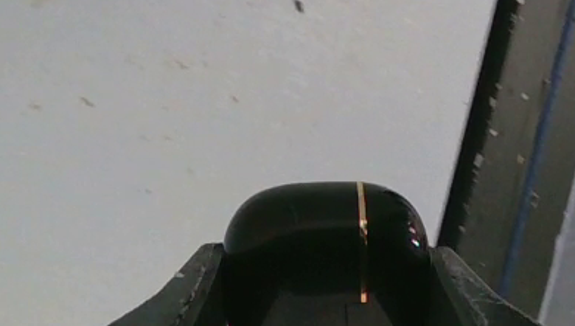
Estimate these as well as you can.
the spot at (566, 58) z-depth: 16.8 in
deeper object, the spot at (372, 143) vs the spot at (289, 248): the spot at (372, 143)
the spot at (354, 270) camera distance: 4.8 in
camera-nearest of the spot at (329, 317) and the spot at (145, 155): the spot at (329, 317)
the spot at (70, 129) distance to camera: 9.2 in
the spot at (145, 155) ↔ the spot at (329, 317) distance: 5.8 in
